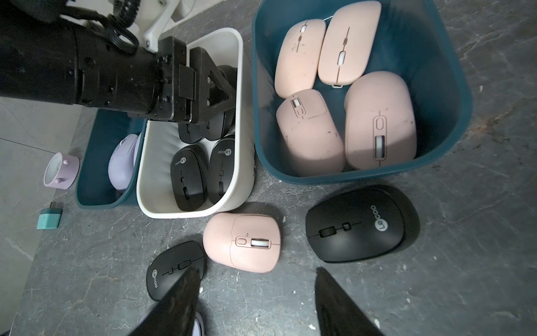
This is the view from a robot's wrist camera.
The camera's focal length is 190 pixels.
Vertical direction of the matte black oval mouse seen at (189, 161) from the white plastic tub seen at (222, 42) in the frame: down
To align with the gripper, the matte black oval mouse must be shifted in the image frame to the right.
